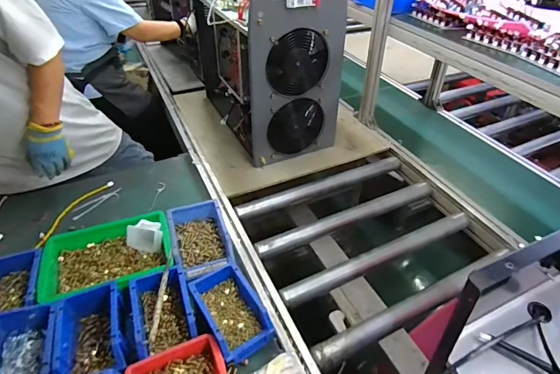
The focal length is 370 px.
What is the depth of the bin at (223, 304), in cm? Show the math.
Edge pixels: (210, 272), (254, 353)
Real span ≈ 17.9 cm
Span in pixels = √((254 − 210)² + (353 − 272)²) = 92 px
Distance from the camera = focal length × real span ÷ span in pixels = 370 × 17.9 ÷ 92 = 72.0 cm
